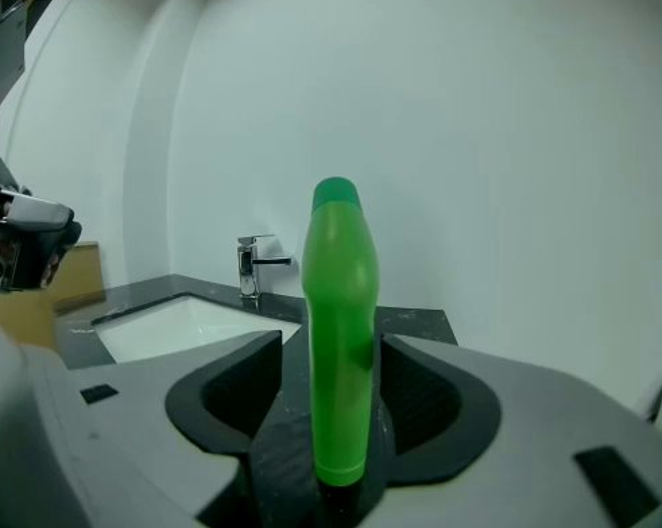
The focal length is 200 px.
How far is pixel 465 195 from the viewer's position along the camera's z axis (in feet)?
1.248

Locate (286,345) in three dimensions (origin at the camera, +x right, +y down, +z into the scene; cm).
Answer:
(-7.6, 14.1, 34.1)

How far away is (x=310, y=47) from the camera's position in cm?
40.9

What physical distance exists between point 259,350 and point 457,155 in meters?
0.504

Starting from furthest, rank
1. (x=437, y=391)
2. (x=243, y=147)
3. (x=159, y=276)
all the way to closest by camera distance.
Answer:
1. (x=159, y=276)
2. (x=243, y=147)
3. (x=437, y=391)

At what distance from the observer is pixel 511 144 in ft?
1.039

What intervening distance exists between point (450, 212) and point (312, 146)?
37.9 centimetres

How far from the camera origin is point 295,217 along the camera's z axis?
0.525 metres

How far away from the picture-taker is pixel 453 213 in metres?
0.397

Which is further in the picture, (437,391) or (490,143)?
(490,143)

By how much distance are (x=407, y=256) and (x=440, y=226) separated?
99mm

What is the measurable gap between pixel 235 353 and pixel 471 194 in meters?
0.494

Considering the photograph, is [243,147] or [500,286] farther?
[243,147]

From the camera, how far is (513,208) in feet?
1.141

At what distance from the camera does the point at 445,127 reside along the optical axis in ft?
1.184

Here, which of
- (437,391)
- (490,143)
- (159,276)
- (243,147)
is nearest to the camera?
(437,391)

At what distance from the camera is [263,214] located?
0.557m

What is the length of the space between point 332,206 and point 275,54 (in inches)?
29.38

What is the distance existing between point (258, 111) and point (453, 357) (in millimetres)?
715

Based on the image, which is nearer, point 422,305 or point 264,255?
point 422,305

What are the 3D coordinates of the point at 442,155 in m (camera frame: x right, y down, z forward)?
(0.252, -0.237, 0.378)

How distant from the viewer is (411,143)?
1.295 feet

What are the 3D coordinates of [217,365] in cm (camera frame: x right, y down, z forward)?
(-3.9, 3.6, 6.3)
